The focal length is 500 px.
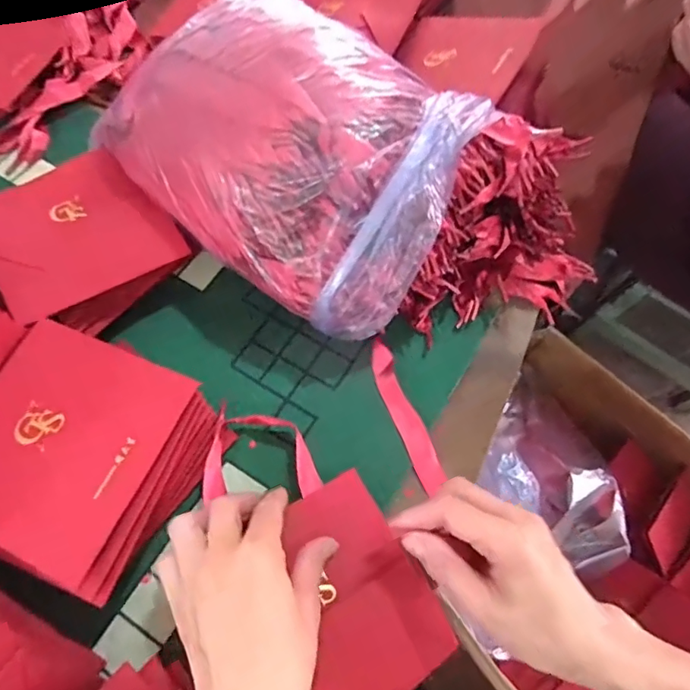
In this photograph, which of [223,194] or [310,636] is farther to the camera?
[223,194]

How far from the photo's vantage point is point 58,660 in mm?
317

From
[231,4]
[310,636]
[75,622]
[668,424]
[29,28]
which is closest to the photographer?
[310,636]

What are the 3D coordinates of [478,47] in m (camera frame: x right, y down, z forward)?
(0.135, -0.301, 0.510)

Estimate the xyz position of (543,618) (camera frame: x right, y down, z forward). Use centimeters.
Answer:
(10.8, 14.8, 27.3)

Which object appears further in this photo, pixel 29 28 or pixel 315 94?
pixel 29 28

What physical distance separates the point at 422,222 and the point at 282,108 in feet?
0.40

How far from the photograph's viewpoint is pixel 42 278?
0.40 m

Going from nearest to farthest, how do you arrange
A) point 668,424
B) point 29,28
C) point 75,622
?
point 75,622, point 29,28, point 668,424

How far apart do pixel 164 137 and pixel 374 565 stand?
345mm

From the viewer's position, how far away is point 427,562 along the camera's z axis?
0.992ft

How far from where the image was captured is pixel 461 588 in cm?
29.1

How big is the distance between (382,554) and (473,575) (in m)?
0.08

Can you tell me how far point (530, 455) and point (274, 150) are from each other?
0.55 m

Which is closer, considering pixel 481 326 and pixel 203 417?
pixel 203 417

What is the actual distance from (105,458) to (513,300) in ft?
1.13

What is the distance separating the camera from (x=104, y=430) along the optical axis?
0.33 metres

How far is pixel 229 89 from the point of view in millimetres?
356

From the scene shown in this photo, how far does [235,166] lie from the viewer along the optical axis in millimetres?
351

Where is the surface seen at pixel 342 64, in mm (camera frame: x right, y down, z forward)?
(-2, -201, 361)

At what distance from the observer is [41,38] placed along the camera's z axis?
576 millimetres

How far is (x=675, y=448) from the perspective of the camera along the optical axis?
71.4 cm

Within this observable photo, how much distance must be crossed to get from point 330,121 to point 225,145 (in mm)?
76
